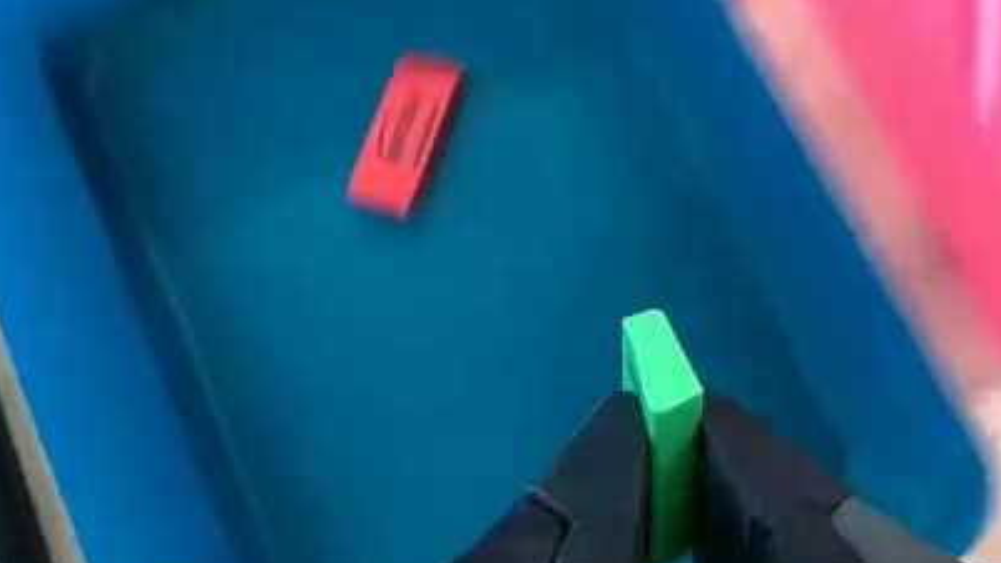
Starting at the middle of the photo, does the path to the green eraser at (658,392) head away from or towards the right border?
towards
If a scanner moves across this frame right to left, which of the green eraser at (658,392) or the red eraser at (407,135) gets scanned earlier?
the green eraser
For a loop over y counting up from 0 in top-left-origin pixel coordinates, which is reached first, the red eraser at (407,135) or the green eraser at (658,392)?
the red eraser
